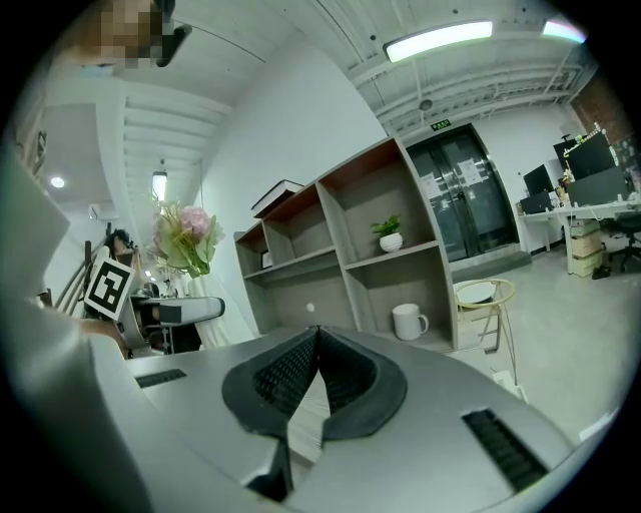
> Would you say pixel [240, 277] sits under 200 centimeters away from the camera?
Yes.
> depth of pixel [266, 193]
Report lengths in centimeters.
53.7 centimeters.
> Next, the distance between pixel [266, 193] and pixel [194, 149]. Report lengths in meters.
2.186 meters.
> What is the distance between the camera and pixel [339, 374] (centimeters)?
8.0 centimeters.
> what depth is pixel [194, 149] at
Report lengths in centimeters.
150.7 centimeters.
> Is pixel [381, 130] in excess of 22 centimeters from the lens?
Yes.
